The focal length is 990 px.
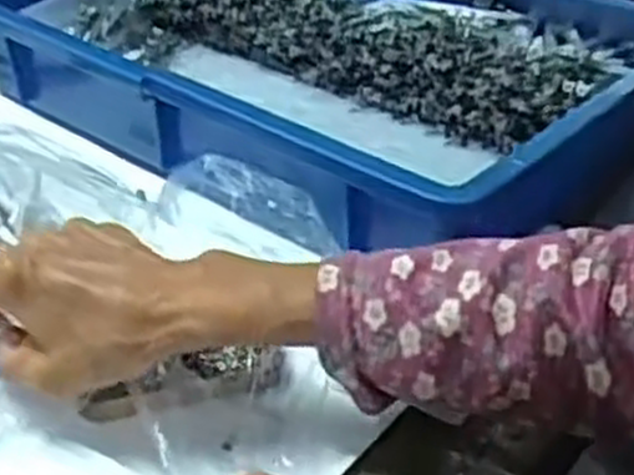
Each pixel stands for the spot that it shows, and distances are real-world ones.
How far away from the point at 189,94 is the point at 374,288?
228 millimetres

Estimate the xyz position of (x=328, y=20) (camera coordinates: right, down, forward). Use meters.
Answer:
(0.008, -0.156, 0.709)

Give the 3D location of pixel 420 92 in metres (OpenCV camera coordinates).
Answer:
(0.069, -0.097, 0.662)

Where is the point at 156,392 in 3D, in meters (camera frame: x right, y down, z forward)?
(-0.072, 0.069, 0.443)

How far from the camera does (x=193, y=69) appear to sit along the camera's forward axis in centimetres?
78.7

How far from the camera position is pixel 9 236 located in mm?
519

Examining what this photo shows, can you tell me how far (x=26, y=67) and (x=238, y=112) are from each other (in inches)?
9.20

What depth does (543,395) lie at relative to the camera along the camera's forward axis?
0.375m

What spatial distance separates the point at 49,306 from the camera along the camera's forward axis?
0.403m

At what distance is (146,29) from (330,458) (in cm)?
47.9

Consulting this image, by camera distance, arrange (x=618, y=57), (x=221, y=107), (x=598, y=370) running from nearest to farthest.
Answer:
1. (x=598, y=370)
2. (x=221, y=107)
3. (x=618, y=57)

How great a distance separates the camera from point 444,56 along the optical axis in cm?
64.6

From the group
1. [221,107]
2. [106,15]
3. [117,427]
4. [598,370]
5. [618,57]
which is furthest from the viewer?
[106,15]

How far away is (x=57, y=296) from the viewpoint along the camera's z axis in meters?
0.404

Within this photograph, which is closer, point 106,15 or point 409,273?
point 409,273

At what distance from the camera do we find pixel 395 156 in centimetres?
65.3

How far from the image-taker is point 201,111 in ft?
1.872

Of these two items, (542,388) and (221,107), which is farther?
(221,107)

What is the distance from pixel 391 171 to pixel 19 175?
20.3 cm

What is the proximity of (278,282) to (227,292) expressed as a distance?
21 millimetres

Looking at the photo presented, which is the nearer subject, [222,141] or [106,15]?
[222,141]

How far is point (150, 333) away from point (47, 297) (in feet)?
0.153

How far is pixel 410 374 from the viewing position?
38.4 centimetres
